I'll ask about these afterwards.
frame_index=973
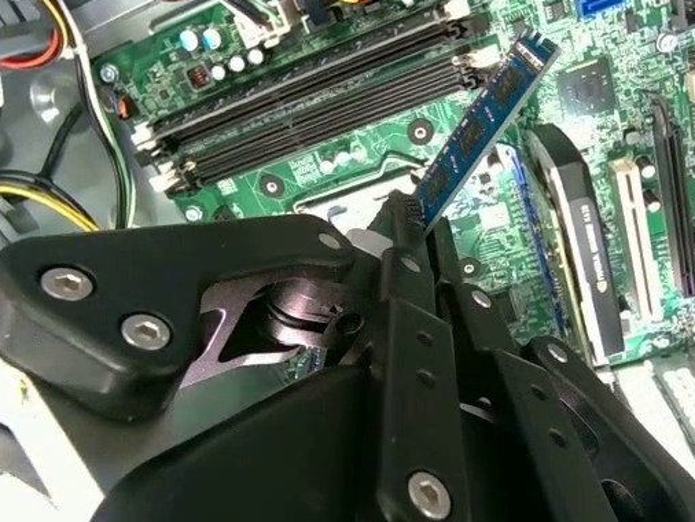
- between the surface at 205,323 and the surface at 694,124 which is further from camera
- the surface at 694,124
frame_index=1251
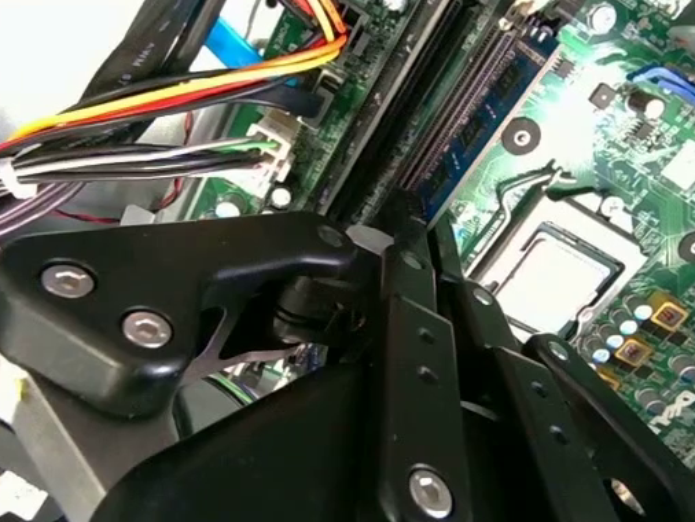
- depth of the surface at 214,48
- 12.4 cm
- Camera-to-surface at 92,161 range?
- 12.3 cm
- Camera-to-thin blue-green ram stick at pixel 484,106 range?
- 15.6 cm
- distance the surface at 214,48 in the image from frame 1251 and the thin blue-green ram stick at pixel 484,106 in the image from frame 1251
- 7.6 cm
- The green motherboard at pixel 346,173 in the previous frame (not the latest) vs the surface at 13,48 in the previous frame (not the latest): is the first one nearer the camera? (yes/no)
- no
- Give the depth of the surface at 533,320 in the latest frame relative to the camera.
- 19.2 cm
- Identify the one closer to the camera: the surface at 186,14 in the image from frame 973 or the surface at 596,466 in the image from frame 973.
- the surface at 596,466 in the image from frame 973
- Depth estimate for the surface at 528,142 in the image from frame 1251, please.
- 16.7 cm
